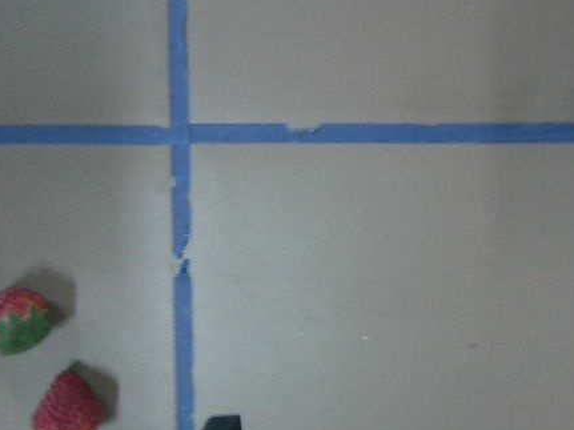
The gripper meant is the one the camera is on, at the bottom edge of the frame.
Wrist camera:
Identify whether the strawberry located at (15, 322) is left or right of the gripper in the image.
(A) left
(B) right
(A) left
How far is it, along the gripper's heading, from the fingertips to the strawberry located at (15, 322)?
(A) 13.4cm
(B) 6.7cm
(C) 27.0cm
(A) 13.4cm
